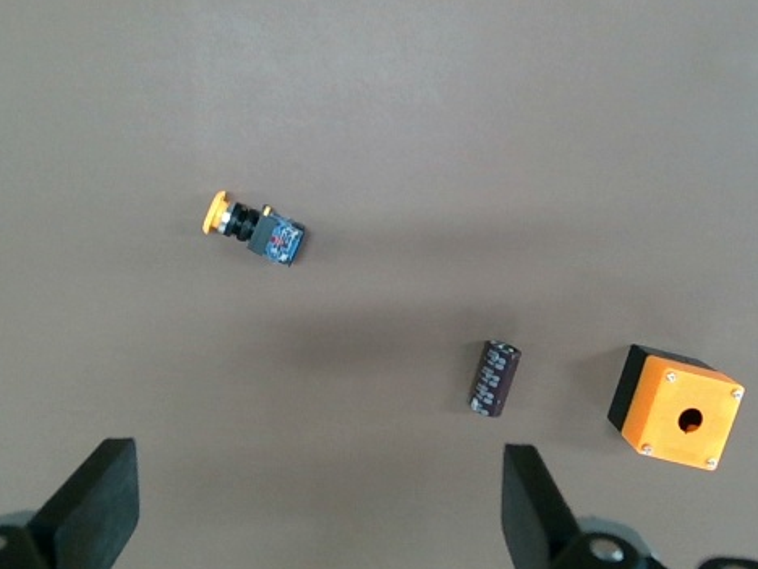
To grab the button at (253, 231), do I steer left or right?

left

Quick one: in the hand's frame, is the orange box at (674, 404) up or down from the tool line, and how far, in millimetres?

down by 122 mm

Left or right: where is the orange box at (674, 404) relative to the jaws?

right

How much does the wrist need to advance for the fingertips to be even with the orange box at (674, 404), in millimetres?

approx. 333 mm

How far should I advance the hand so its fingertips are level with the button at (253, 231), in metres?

approx. 0.36 m

